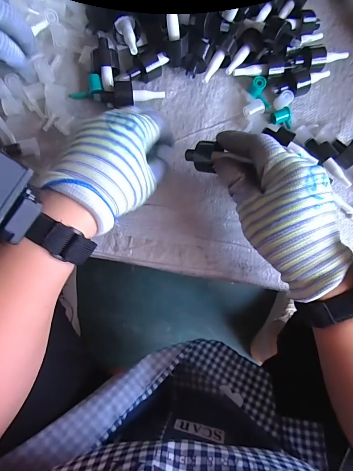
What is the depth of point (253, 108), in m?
0.358
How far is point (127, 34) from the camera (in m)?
0.313
